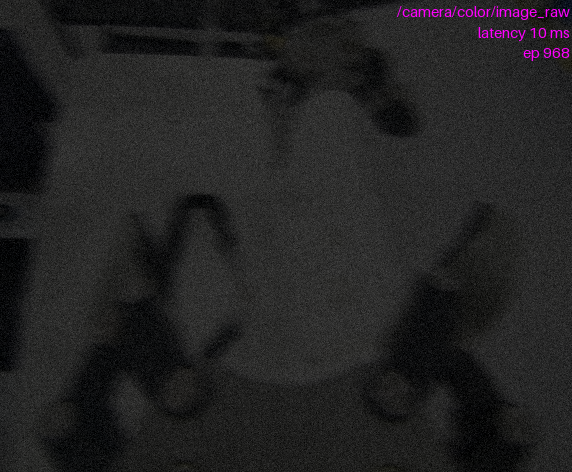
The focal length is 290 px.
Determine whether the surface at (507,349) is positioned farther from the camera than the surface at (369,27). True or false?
false
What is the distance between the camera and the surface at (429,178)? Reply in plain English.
About 1.348 m.
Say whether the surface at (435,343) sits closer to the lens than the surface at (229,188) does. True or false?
true
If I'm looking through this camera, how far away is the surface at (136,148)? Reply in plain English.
About 0.509 m.
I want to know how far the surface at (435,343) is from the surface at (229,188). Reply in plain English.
I get 0.486 m.
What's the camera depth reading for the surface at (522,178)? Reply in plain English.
It's about 1.448 m away.
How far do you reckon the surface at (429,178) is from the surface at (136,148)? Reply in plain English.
Around 1.301 m.
